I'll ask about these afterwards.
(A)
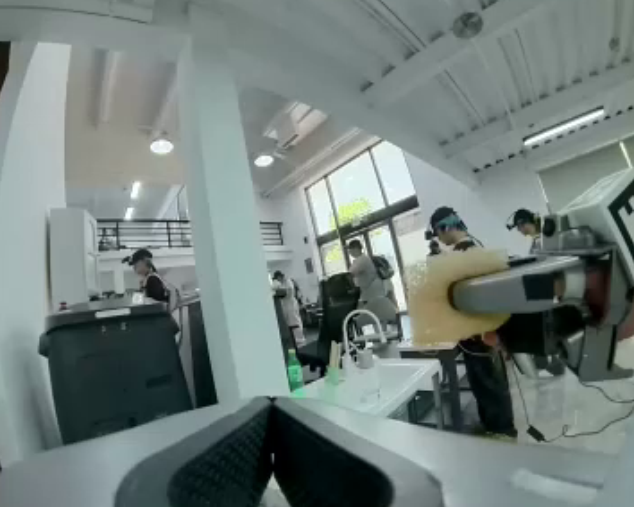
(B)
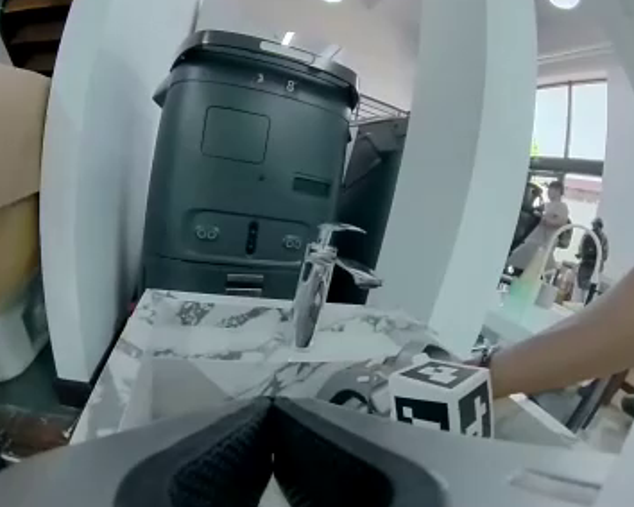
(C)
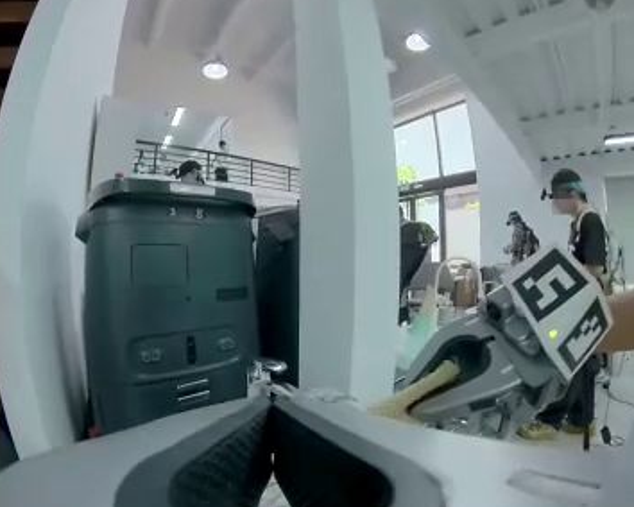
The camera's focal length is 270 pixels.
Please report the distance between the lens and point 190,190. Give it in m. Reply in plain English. The depth is 0.67m.
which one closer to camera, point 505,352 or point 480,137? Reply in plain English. Point 505,352 is closest.
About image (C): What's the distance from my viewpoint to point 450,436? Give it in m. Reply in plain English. 0.07m from the camera.
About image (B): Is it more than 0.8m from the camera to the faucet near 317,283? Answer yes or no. No
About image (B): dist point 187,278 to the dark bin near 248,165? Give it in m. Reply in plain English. I get 0.33m.
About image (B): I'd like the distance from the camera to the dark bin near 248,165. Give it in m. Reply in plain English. It's 0.64m away.
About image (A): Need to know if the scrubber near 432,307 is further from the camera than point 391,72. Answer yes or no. No
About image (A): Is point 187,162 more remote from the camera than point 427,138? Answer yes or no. No
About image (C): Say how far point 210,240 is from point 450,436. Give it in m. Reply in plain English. Looks like 0.79m.
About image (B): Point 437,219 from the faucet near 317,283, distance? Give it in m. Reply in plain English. roughly 0.36m
